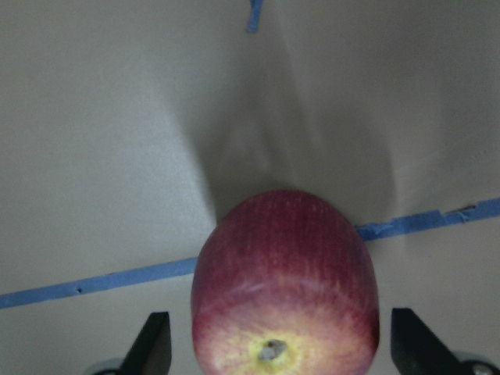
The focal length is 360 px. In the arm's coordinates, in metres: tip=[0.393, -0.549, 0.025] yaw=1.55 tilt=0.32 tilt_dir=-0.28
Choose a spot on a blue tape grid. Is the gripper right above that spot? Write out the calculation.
Blue tape grid: at (488, 208)
Where the gripper would land: (279, 276)
Offset right in the picture ≈ 0.091 m
Offset up in the picture ≈ 0.042 m
Picture right, in the arm's axes = (cos(yaw), sin(yaw)) = (cos(1.55), sin(1.55)) = (0.021, 1.000)
Picture up, in the arm's axes = (-sin(yaw), cos(yaw)) = (-1.000, 0.021)
Move = offset right * picture right + offset up * picture up = 0.091 * (0.021, 1.000) + 0.042 * (-1.000, 0.021) = (-0.040, 0.092) m
Goal = tip + move = (0.393, -0.549) + (-0.040, 0.092) = (0.353, -0.457) m
Length of the move = sqrt((-0.040)^2 + 0.092^2) = 0.100 m
Lined up (within 0.02 m)? 0.100 >= 0.02, so no
